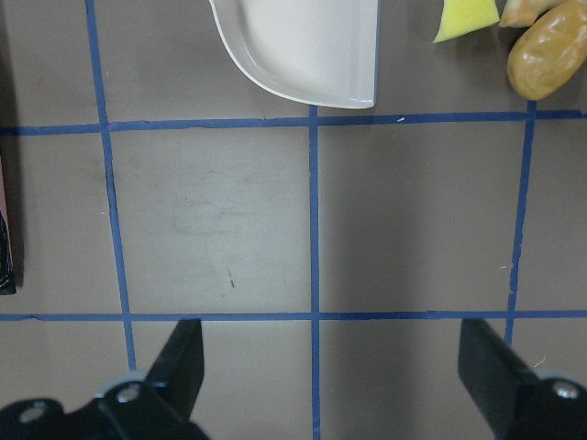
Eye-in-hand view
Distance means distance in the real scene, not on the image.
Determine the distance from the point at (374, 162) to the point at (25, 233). The estimated distance from the point at (25, 233) to the point at (374, 162) is 16.9 in.
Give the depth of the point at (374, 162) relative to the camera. The image puts the point at (374, 162) at a depth of 19.2 in.
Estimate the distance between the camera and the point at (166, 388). The distance between the lens and the point at (166, 388) is 4.2 in.
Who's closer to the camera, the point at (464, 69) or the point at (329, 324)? In the comparison between the point at (464, 69) and the point at (329, 324), the closer to the camera is the point at (464, 69).
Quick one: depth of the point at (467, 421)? The point at (467, 421) has a depth from the camera of 22.1 in.
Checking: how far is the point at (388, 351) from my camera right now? The camera depth at the point at (388, 351) is 21.4 in.
